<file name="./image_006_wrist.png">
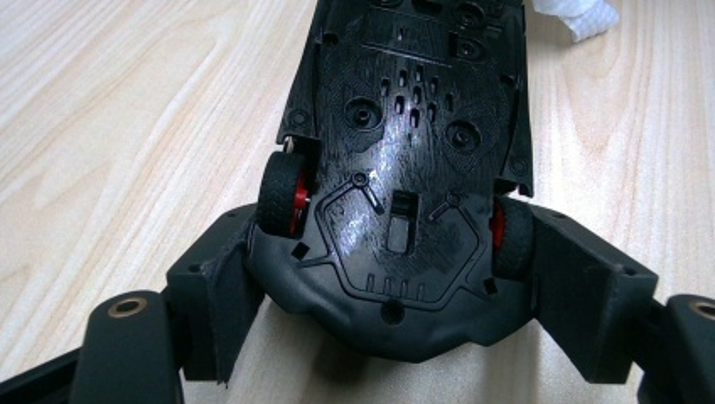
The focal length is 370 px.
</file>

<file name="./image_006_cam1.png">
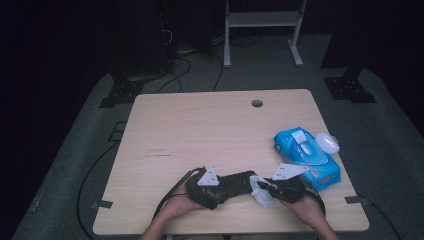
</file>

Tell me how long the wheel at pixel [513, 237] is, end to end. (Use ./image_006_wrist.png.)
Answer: Approximately 18 millimeters.
